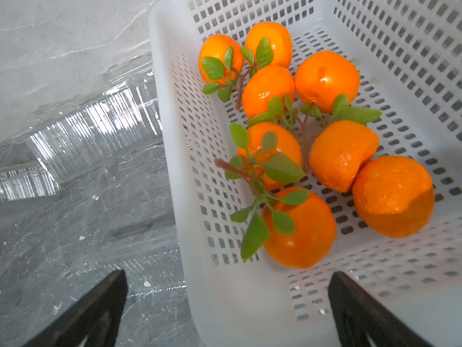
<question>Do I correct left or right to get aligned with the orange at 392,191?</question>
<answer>Right</answer>
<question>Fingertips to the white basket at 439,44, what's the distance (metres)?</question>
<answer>0.249 m</answer>
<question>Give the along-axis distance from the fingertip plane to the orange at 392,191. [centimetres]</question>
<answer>6.3 cm</answer>
